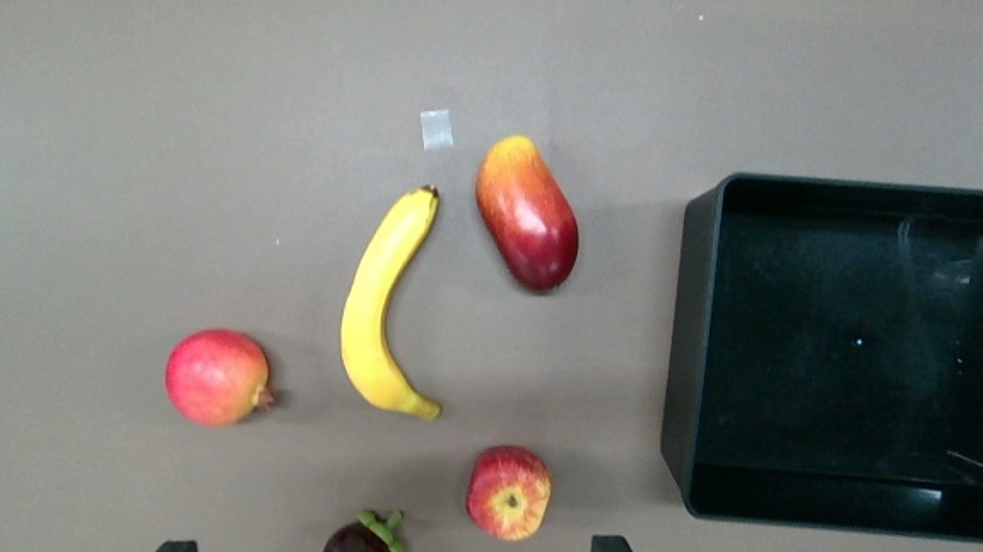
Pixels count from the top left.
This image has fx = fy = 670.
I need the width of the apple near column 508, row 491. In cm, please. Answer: roughly 6.1 cm
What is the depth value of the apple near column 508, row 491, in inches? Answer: Maybe 19.8 in.
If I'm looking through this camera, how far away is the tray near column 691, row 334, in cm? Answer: Depth: 48.5 cm.
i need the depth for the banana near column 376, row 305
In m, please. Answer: 0.523 m from the camera.
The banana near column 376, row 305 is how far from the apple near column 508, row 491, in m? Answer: 0.176 m or so.
